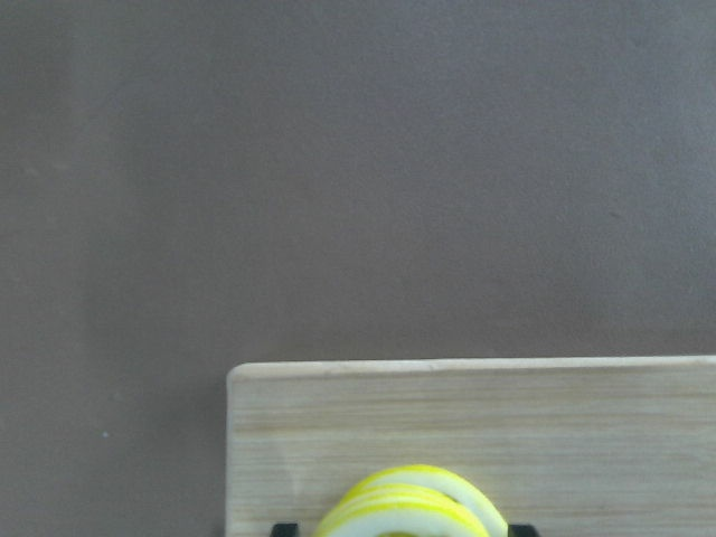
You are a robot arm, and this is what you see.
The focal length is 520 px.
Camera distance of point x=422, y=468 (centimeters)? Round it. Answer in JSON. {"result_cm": 16}
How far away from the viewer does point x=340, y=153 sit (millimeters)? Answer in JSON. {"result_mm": 190}
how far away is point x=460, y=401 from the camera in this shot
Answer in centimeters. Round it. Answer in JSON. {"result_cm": 17}
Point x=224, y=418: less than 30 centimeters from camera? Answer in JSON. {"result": true}
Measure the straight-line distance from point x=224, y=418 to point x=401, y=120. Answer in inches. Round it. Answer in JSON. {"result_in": 5}
